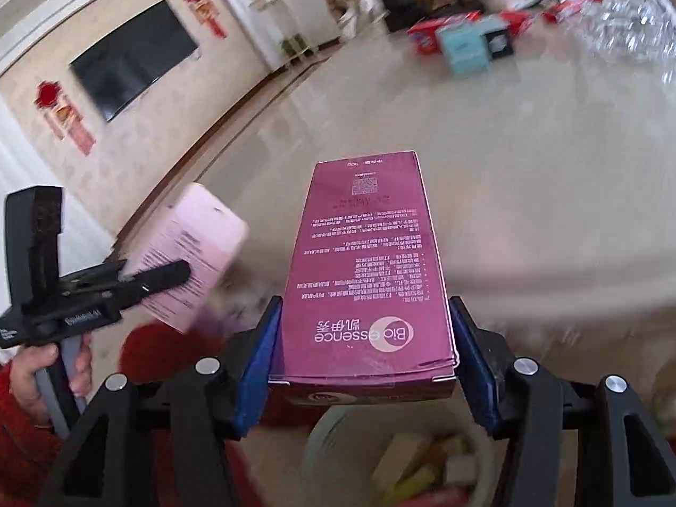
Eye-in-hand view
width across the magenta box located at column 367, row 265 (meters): 0.05
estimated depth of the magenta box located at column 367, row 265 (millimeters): 113
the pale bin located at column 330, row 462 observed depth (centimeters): 37
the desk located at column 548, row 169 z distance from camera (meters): 0.20
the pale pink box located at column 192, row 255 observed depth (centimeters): 21
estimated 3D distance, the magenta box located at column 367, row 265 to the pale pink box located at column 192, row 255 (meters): 0.16
